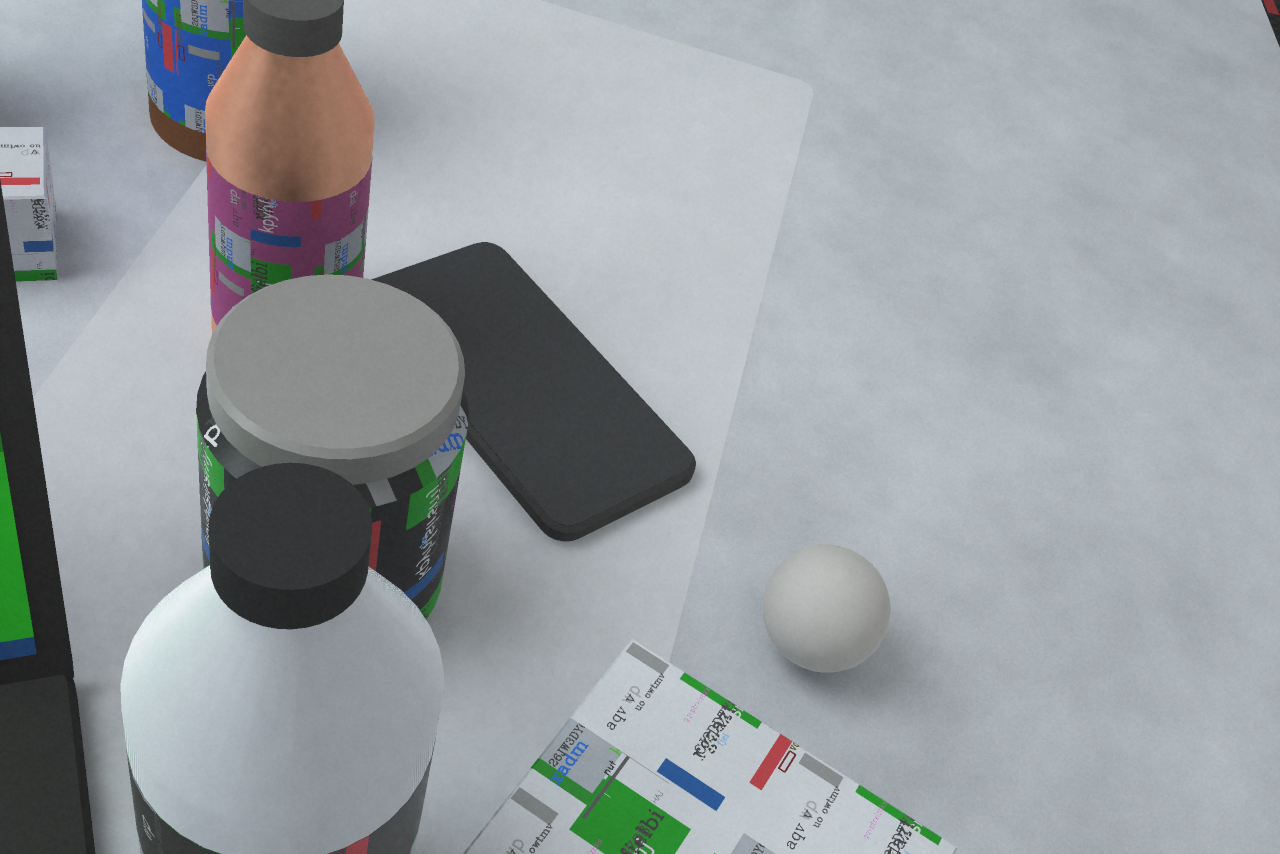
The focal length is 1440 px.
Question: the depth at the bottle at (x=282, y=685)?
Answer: 0.28m

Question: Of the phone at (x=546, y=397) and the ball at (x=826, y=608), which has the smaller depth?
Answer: the ball

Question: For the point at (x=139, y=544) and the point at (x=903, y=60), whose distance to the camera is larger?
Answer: the point at (x=903, y=60)

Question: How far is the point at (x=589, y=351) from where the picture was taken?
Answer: 0.56m

